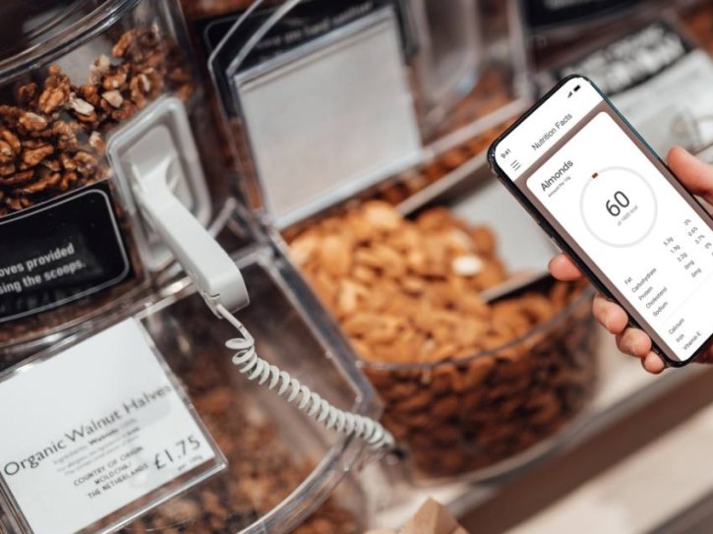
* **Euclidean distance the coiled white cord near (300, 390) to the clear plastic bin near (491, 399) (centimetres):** 14.8
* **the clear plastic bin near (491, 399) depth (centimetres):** 90.6
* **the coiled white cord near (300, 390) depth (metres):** 0.800
